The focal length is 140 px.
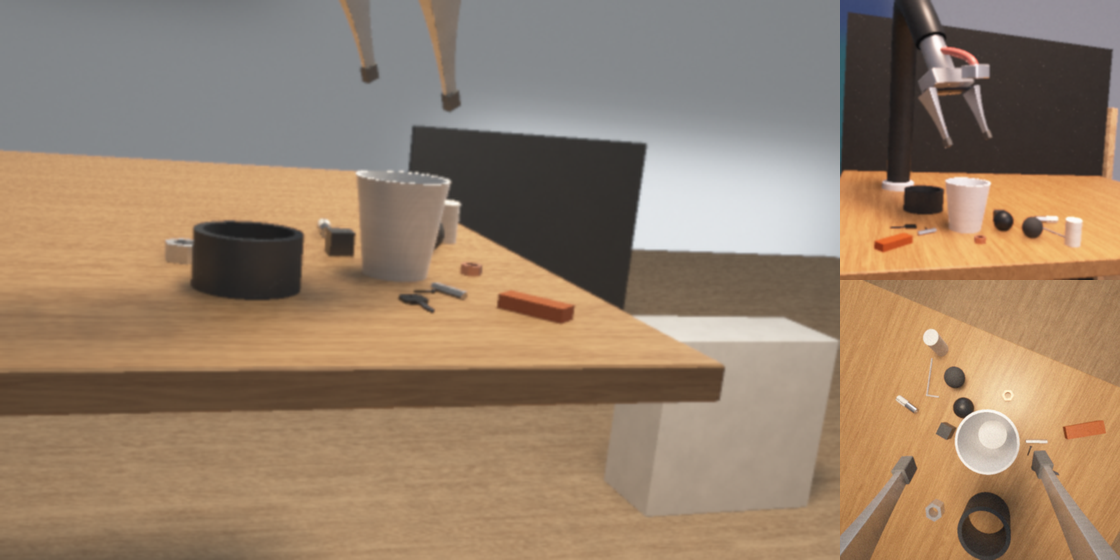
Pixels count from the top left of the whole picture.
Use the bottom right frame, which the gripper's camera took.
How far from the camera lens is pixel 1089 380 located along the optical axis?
0.820 ft

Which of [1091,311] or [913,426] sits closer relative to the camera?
[913,426]

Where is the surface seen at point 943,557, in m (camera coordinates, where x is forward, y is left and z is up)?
(0.306, 0.075, -0.289)

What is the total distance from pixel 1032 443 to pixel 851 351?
44.5 centimetres

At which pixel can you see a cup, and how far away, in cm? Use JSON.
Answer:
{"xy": [987, 441], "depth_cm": 28.1}

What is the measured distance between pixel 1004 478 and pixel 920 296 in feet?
5.044

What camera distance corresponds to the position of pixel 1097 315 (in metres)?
0.959

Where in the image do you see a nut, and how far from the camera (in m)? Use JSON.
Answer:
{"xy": [1007, 392], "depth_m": 0.270}

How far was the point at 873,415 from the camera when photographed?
331 mm

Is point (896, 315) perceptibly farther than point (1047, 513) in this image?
Yes

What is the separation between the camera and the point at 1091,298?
96.5cm

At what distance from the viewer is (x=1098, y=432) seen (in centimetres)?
23.7

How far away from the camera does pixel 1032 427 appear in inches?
10.59

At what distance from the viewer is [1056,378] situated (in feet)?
0.853

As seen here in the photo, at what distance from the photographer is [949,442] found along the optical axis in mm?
300

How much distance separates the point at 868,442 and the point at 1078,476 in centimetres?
44.1

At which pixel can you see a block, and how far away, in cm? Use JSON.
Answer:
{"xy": [945, 430], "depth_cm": 27.4}

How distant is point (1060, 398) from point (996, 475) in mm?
191

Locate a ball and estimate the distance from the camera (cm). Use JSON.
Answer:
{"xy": [963, 407], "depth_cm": 25.2}

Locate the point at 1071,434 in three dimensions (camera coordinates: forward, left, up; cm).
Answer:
(24.5, -16.0, -2.5)

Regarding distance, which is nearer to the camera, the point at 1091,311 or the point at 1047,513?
the point at 1047,513
